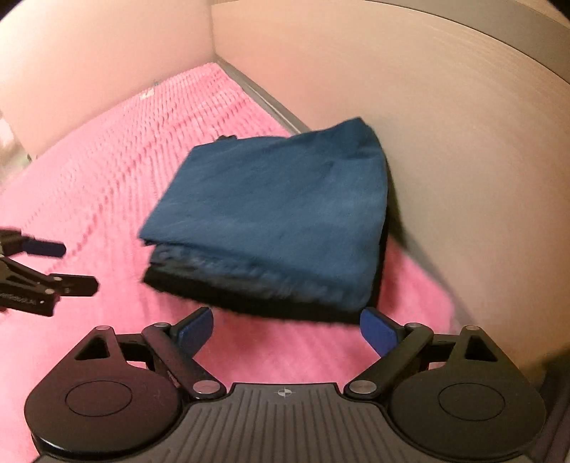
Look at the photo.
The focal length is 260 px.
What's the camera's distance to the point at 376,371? It's about 6.4 cm away.
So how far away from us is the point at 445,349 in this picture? 7.3 cm or so.
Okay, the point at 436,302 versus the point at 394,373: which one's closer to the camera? Should be the point at 394,373.
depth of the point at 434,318 It's 27.0 cm away.
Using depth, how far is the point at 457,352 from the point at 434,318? About 24.8 cm apart.
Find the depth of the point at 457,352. Around 6.5 cm.
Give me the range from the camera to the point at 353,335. The point at 353,335 sits about 25.9 cm away.
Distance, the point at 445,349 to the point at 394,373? My estimate is 2.9 cm.
